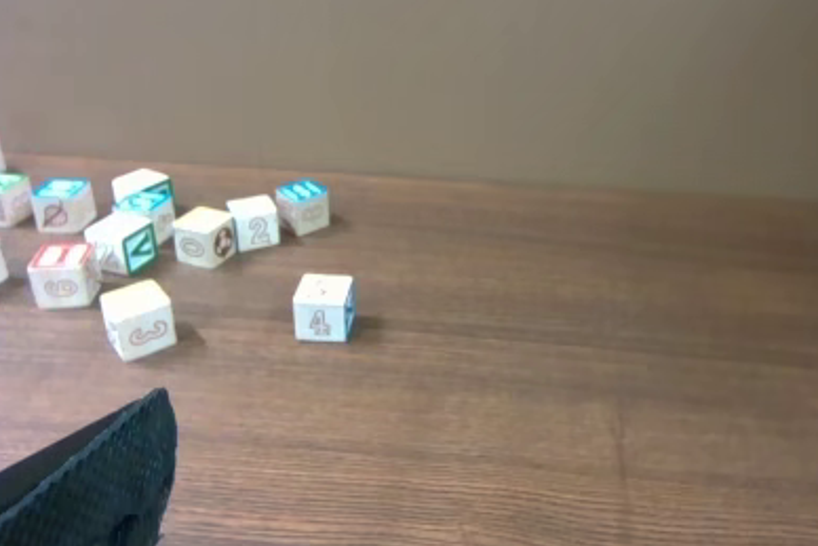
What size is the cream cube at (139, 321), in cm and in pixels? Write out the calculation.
Real size ~ 4.0 cm
Opposite edges: (128, 287), (150, 353)
Size in pixels = sqrt((150 - 128)**2 + (353 - 287)**2) = 70 px
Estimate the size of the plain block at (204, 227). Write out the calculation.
Real size ~ 4.1 cm
Opposite edges: (204, 207), (204, 266)
Size in pixels = 266 - 207 = 59 px
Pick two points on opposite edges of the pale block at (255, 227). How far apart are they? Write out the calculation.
Real size ~ 3.9 cm
Opposite edges: (249, 196), (260, 248)
Size in pixels = sqrt((260 - 249)**2 + (248 - 196)**2) = 53 px
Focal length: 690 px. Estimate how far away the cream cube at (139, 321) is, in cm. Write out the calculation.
Depth = focal length * real size / size in pixels = 690 * 4.0 / 70 = 39.4 cm
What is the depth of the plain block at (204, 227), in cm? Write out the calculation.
Depth = focal length * real size / size in pixels = 690 * 4.1 / 59 = 47.9 cm
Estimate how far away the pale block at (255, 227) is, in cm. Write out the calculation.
Depth = focal length * real size / size in pixels = 690 * 3.9 / 53 = 50.8 cm
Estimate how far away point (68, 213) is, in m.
0.50
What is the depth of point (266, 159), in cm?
63.8
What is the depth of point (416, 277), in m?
0.48
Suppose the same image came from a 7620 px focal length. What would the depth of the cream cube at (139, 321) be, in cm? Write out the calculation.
Depth = focal length * real size / size in pixels = 7620 * 4.0 / 70 = 435.4 cm
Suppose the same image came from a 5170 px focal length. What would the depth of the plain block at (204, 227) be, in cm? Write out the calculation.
Depth = focal length * real size / size in pixels = 5170 * 4.1 / 59 = 359.3 cm
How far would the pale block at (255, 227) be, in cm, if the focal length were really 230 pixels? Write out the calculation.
Depth = focal length * real size / size in pixels = 230 * 3.9 / 53 = 16.9 cm
